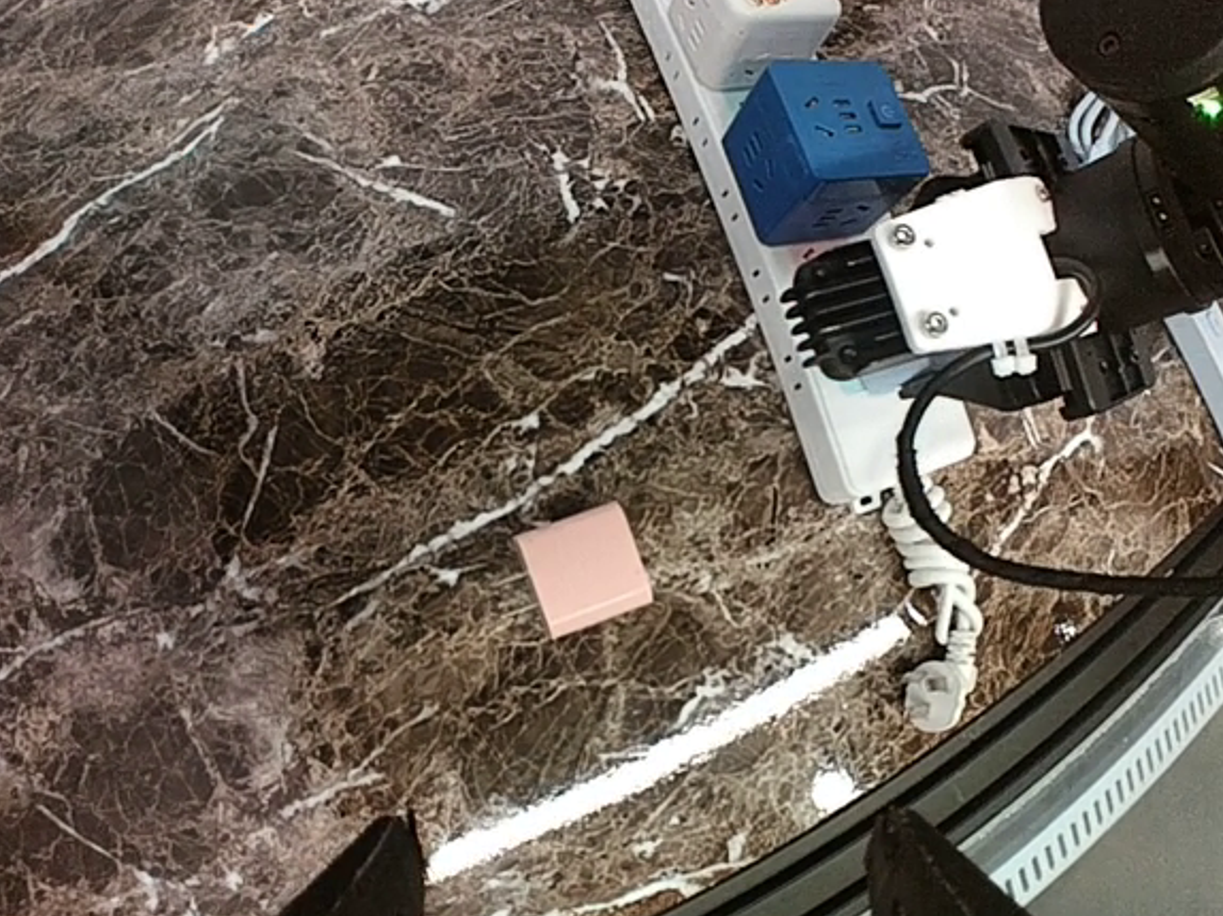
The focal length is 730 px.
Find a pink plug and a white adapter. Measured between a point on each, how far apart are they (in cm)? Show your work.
Pink plug: pixel (582, 569), depth ≈ 27.0 cm
White adapter: pixel (757, 3), depth ≈ 26.1 cm
Gap in the image plane ≈ 24.3 cm
Depth gap = 27.0 - 26.1 = 0.9 cm
Straight-line distance = sqrt(gap in the image plane^2 + depth gap^2) = sqrt(24.3^2 + 0.9^2) = 24.3 cm
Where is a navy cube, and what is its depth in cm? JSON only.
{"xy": [825, 148], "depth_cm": 25.3}
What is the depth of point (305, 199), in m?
0.29
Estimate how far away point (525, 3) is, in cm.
33.4
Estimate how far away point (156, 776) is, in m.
0.24
